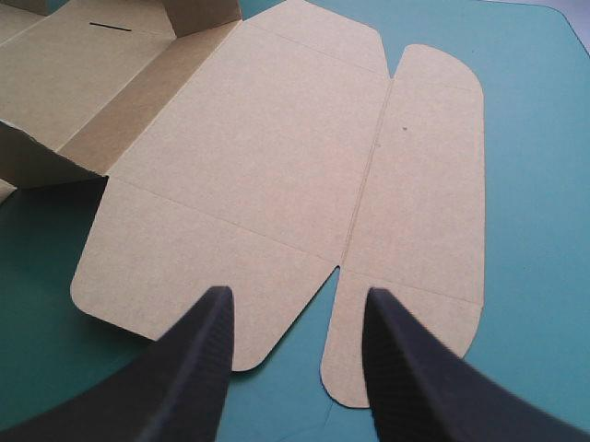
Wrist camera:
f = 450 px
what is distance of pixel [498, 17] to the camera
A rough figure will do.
Around 64 cm.
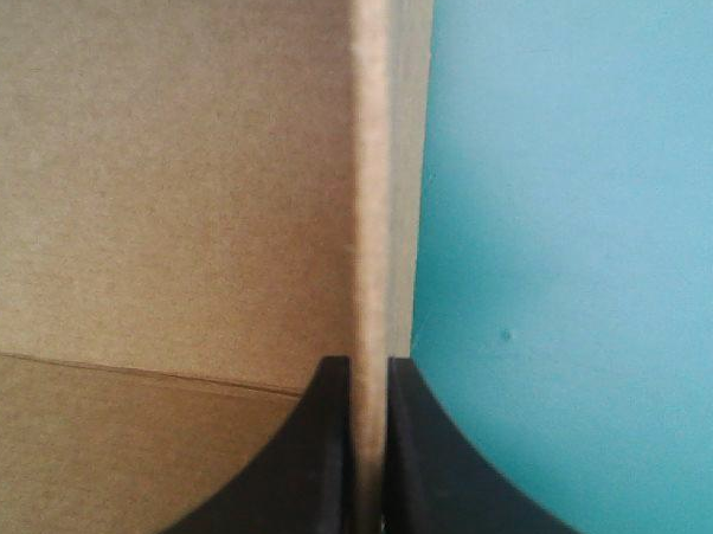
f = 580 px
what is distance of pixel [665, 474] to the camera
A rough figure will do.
Around 23 cm.
